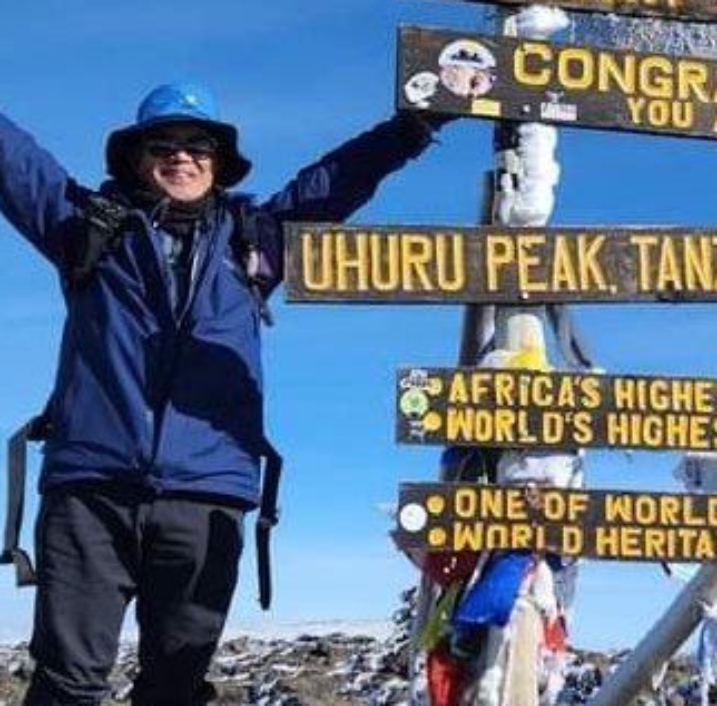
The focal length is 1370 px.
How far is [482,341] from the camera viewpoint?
16.9ft

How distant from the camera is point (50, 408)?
5.16 metres

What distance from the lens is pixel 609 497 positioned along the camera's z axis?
178 inches

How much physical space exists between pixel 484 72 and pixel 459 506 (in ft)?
4.88

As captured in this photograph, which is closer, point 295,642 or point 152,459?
point 152,459

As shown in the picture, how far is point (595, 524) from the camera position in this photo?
178 inches

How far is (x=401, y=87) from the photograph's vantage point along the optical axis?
4748 mm

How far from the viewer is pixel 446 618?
461 cm

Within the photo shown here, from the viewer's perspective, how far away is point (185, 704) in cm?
506

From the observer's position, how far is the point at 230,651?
16234 mm

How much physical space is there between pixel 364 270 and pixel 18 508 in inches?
63.2

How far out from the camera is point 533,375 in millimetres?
4586

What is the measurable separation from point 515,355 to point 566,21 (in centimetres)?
123

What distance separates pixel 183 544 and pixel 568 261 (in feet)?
5.59

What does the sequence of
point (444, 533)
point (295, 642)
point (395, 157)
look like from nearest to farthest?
point (444, 533) → point (395, 157) → point (295, 642)

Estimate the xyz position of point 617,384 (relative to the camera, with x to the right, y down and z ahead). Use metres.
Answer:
(0.88, 0.10, 4.59)

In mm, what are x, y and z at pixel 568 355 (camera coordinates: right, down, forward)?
(733, 7, 4754)

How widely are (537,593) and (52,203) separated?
231 centimetres

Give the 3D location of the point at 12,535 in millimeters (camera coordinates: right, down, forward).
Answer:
(-1261, 673, 5131)

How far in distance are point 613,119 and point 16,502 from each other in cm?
256

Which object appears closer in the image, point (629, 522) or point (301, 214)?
point (629, 522)

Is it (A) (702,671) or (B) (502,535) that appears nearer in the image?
(B) (502,535)

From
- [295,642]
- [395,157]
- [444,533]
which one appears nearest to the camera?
[444,533]
